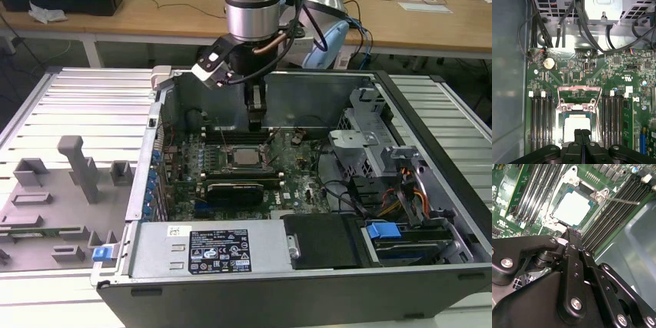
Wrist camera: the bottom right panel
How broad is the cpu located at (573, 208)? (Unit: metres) The cpu located at (573, 208) measures 0.044 m across.
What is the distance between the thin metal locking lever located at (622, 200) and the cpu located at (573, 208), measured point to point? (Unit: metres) The thin metal locking lever located at (622, 200) and the cpu located at (573, 208) are 0.076 m apart.
